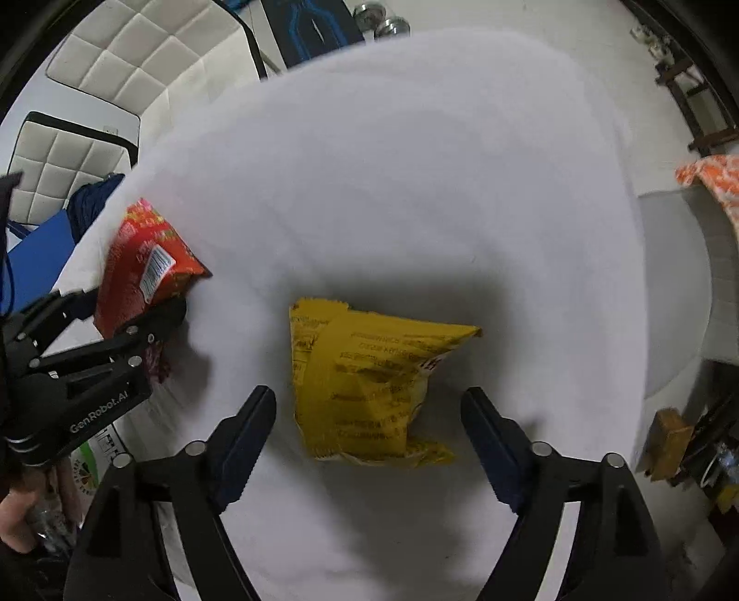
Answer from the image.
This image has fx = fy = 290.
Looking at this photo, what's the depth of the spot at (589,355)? 0.110 meters
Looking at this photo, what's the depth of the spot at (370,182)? 0.116 meters
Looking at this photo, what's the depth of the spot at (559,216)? 0.102 meters
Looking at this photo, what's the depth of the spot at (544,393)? 0.118 meters
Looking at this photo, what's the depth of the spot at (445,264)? 0.117 meters
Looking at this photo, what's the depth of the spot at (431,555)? 0.156 meters
